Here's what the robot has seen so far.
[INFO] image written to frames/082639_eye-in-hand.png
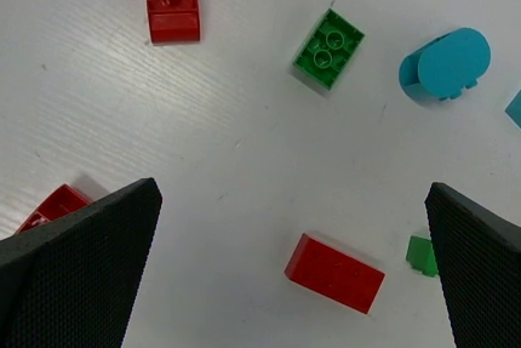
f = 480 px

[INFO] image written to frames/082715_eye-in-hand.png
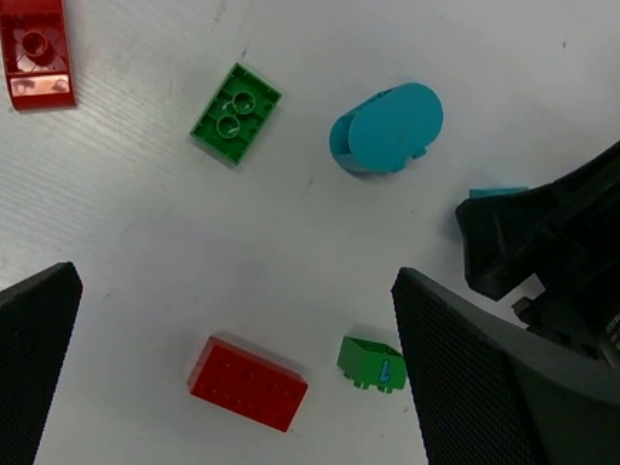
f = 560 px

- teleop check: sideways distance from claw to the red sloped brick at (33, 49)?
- 11.1 cm left
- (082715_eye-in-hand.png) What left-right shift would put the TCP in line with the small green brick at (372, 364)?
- 7.3 cm right
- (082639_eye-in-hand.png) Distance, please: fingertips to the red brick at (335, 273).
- ~19.5 cm
